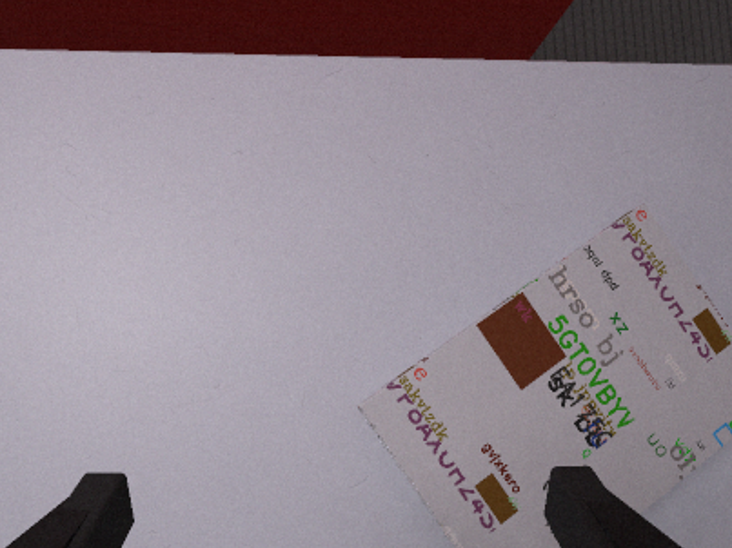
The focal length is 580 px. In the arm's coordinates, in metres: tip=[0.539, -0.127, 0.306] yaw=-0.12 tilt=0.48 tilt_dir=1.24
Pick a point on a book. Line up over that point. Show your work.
Book: pixel (567, 394)
Going straight down, the gripper lands at: (297, 430)
Offset right in the image: about 0.177 m
Offset up in the image: about 0.022 m
Image right, in the arm's axes = (cos(yaw), sin(yaw)) = (cos(-0.12), sin(-0.12)) = (0.993, -0.120)
Image up, in the arm's axes = (-sin(yaw), cos(yaw)) = (0.120, 0.993)
Move = offset right * image right + offset up * image up = 0.177 * (0.993, -0.120) + 0.022 * (0.120, 0.993) = (0.178, 0.001) m
Target = tip + move = (0.539, -0.127) + (0.178, 0.001) = (0.717, -0.126) m
Length of the move = sqrt(0.178^2 + 0.001^2) = 0.178 m
Lined up before the move (within 0.02 m)? 0.178 >= 0.02, so no
